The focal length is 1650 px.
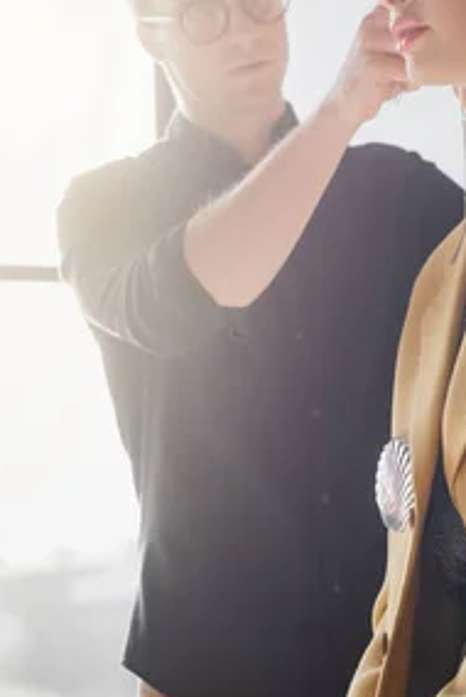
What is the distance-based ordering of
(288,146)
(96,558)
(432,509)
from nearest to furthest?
(432,509) < (288,146) < (96,558)

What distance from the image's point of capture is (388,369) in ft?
4.91

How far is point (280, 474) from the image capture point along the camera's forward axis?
1.52m

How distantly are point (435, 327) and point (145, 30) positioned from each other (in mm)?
548

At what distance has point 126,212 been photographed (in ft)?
5.32

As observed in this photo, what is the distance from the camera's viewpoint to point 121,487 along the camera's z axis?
8.07 ft

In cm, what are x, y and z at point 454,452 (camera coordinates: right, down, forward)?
(15, 7, 109)

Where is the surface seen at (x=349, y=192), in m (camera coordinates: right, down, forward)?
(0.11, -0.15, 1.57)

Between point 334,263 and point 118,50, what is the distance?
1113mm

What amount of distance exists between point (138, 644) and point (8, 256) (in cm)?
107

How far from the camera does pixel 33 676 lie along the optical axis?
94.7 inches

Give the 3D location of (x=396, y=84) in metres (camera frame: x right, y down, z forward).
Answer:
(0.13, -0.20, 1.27)

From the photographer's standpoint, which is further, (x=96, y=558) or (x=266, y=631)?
(x=96, y=558)

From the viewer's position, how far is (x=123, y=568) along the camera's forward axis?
2459 millimetres

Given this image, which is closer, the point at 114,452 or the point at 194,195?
the point at 194,195

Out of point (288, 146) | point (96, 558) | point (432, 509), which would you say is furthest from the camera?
point (96, 558)

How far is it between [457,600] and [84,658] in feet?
4.60

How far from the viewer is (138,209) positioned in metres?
1.62

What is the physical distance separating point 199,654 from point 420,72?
0.57 meters

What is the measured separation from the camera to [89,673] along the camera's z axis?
244cm

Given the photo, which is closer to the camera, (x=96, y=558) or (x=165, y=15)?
(x=165, y=15)

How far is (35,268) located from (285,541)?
1.07m

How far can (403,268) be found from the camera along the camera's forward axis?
4.95 ft
